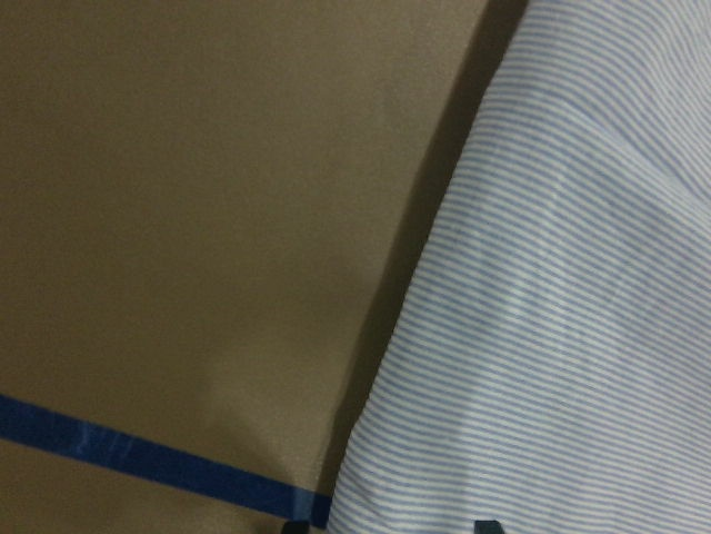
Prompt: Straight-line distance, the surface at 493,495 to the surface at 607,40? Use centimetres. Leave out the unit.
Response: 14

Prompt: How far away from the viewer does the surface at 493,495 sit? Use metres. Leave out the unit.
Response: 0.16

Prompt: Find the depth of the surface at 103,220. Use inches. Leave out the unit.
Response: 5

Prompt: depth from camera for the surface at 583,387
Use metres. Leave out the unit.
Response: 0.17

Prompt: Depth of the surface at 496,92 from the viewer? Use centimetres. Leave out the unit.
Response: 15

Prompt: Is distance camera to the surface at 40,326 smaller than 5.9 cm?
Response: No

